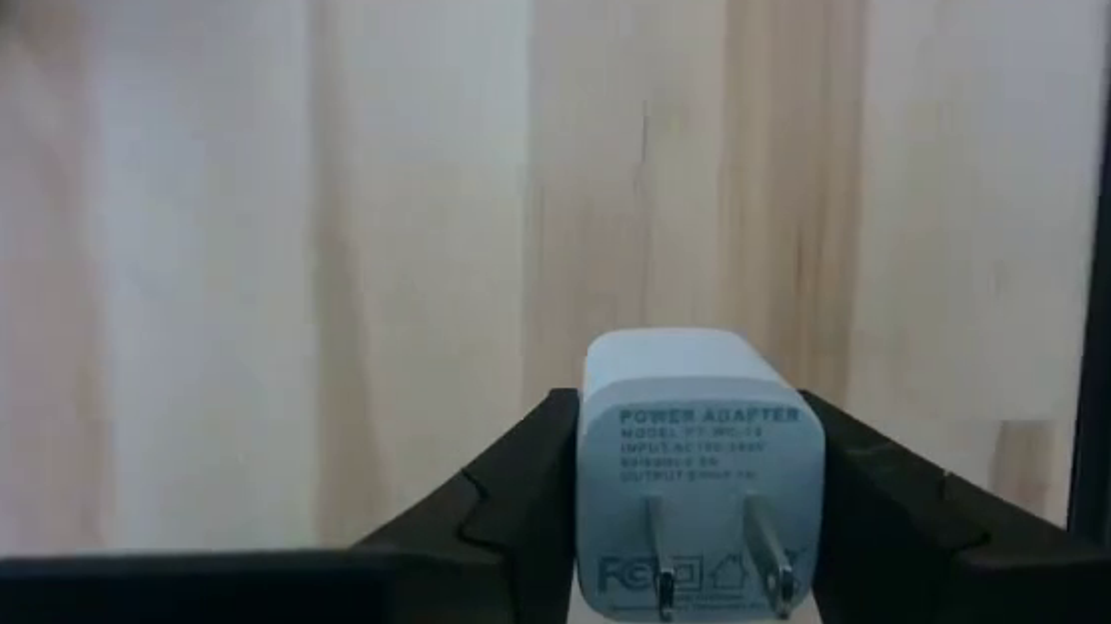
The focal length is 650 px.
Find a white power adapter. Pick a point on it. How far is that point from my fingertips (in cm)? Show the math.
Where the fingertips would meet: at (685, 419), depth ≈ 11.0 cm
White power adapter: at (678, 479), depth ≈ 8.0 cm
Forward = object depth − fingertip depth = 8.0 − 11.0 = -3.0 cm
Right of the fingertips ≈ -0.4 cm
Down from the fingertips ≈ 0.2 cm
Total distance = √(forward² + right² + down²) = √((-3.0)² + (-0.4)² + 0.2²) = 3.0 cm
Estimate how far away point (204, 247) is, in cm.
13.4
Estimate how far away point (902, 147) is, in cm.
15.0
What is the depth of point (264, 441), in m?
0.140
